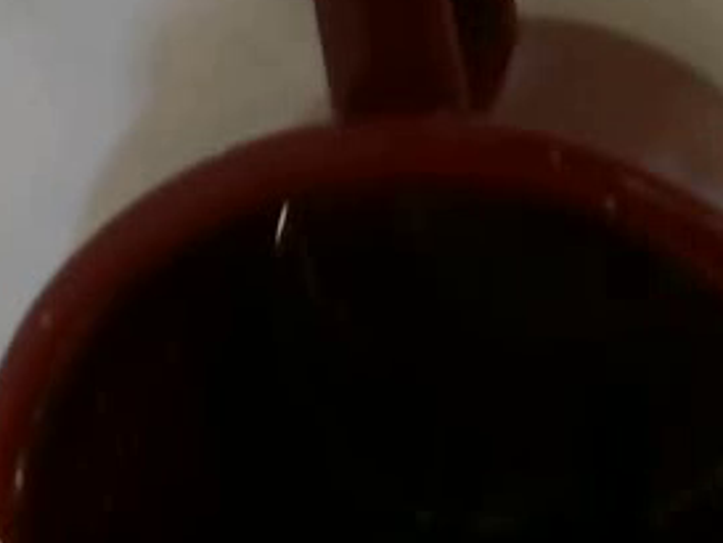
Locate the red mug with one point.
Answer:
(472, 160)

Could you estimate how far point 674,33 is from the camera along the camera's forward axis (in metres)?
0.224

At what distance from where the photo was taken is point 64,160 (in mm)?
251

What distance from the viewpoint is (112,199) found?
0.825ft

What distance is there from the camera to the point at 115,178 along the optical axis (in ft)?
0.821

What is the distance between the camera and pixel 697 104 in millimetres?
216

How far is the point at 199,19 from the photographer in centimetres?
23.9

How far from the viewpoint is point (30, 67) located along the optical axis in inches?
9.75
